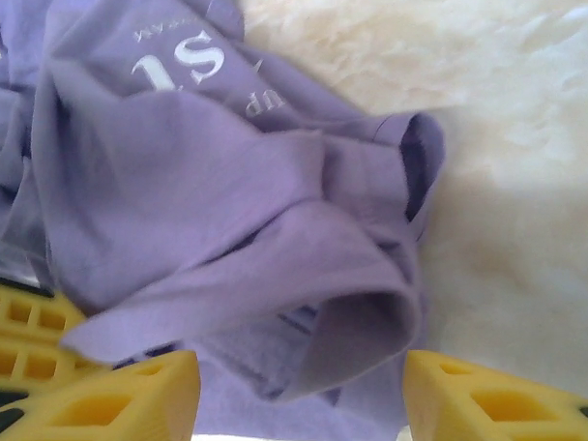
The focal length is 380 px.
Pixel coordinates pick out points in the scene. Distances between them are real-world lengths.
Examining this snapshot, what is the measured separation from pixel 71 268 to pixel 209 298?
0.09 metres

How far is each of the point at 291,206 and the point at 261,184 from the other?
17mm

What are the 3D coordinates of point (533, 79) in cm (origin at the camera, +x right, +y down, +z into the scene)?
(11.7, -6.9, 18.4)

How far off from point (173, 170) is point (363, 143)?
0.08 meters

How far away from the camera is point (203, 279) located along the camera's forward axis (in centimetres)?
13.2

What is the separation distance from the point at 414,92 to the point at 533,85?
56 mm

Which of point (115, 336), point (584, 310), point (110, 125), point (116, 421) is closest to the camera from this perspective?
point (116, 421)

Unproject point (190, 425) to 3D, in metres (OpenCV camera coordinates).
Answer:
(-0.024, 0.047, 0.087)

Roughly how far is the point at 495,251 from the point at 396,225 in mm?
55

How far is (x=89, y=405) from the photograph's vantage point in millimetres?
71

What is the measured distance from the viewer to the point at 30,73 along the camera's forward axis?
0.32m

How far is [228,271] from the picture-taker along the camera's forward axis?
12.9 centimetres

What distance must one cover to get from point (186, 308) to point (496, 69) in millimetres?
187

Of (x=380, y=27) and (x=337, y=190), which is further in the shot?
(x=380, y=27)

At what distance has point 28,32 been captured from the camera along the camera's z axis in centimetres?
31.9

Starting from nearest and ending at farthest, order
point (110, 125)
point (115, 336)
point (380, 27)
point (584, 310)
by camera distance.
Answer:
point (115, 336) < point (584, 310) < point (110, 125) < point (380, 27)

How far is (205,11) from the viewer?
0.26 m

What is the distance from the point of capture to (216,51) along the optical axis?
204 millimetres

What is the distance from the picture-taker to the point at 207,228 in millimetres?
154

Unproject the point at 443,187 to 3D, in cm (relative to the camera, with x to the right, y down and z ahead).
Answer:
(7.4, -1.7, 18.8)

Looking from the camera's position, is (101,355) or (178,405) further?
(101,355)

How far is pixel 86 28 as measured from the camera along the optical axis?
0.22m
